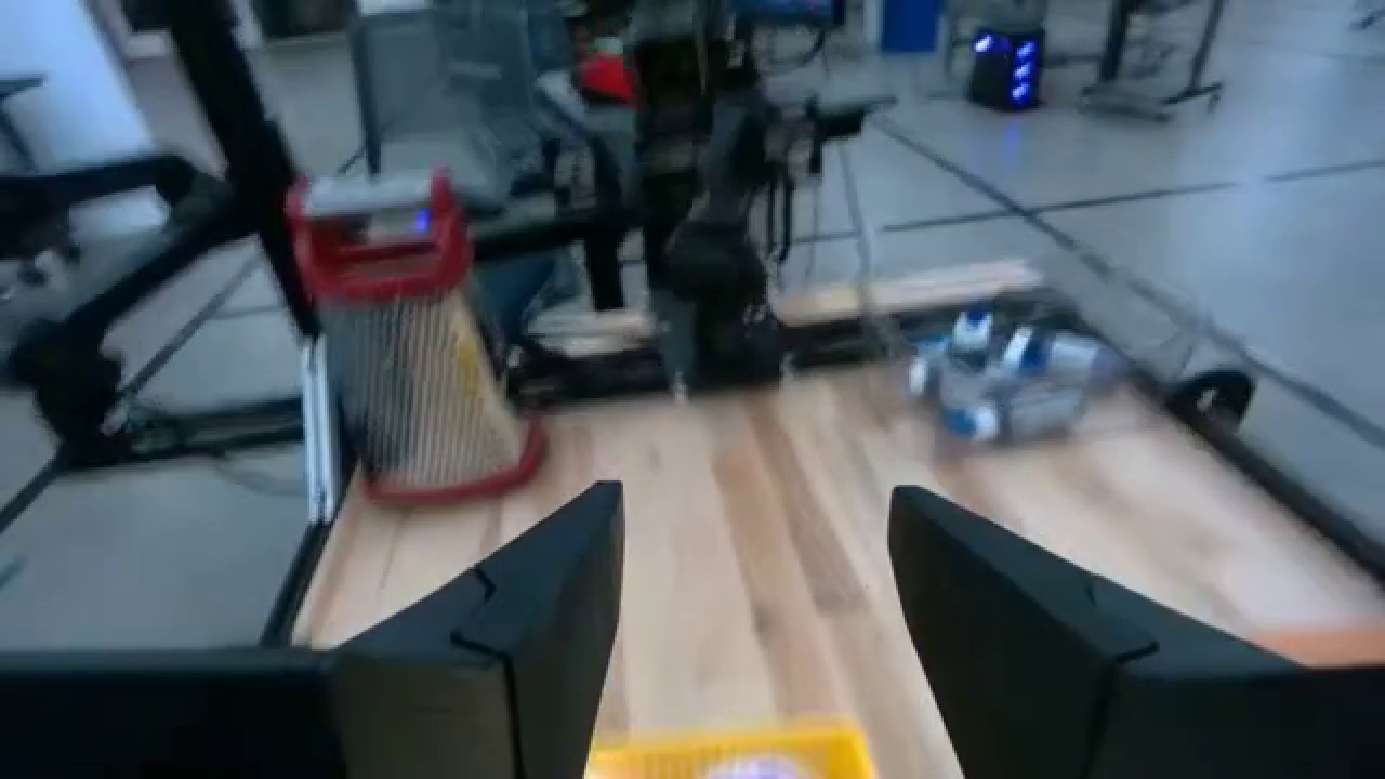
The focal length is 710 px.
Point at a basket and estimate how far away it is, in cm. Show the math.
Location: (449, 446)
Edge pixels: (331, 361), (477, 314)
Apparent size = √((477 - 331)² + (361 - 314)²) = 153 px
Actual size ≈ 11.6 cm
Distance = focal length × actual size / apparent size = 710 × 11.6 / 153 = 53.8 cm
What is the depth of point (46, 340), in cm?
62.0
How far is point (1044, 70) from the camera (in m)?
5.29
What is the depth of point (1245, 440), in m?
0.57
